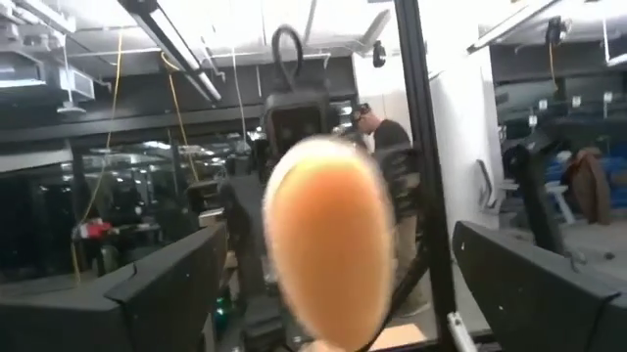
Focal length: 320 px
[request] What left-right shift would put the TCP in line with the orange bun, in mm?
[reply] Left 5 millimetres
